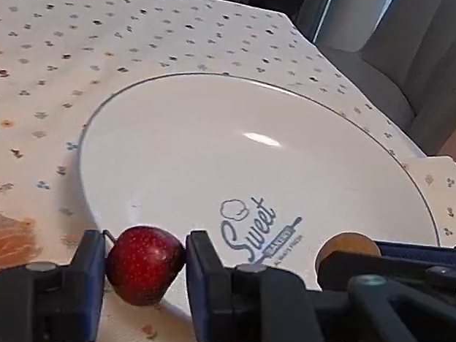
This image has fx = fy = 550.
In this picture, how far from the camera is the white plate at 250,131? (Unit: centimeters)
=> approx. 35.1 centimeters
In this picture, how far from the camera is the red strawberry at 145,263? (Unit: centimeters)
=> approx. 13.2 centimeters
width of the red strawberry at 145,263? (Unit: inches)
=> approx. 0.7 inches
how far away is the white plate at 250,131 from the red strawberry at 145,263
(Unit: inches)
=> approx. 9.0 inches
